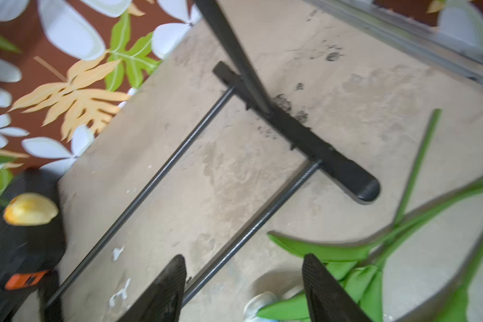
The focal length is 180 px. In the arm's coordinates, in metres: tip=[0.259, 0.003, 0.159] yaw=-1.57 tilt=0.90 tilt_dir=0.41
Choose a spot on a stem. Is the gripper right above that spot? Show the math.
Stem: at (438, 111)
Spot straight below the gripper: (298, 246)
Gap right in the image ≈ 0.157 m
Gap up in the image ≈ 0.131 m
Image right, in the arm's axes = (cos(yaw), sin(yaw)) = (cos(-1.57), sin(-1.57)) = (0.001, -1.000)
Image up, in the arm's axes = (-sin(yaw), cos(yaw)) = (1.000, 0.001)
Move = gap right × image right + gap up × image up = 0.157 × (0.001, -1.000) + 0.131 × (1.000, 0.001) = (0.131, -0.157) m
Target = tip + move = (0.259, 0.003) + (0.131, -0.157) = (0.390, -0.154) m
Length of the move = √(0.131² + (-0.157)²) = 0.204 m
Lined up (within 0.02 m)? 0.204 ≥ 0.02, so no
